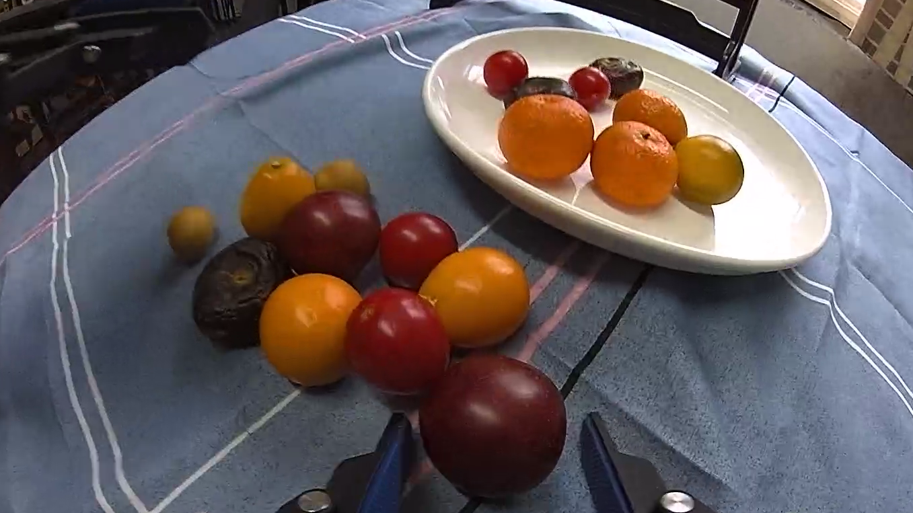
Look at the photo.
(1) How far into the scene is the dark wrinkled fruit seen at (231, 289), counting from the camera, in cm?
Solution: 13.1 centimetres
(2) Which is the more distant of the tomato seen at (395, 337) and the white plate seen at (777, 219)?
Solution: the white plate
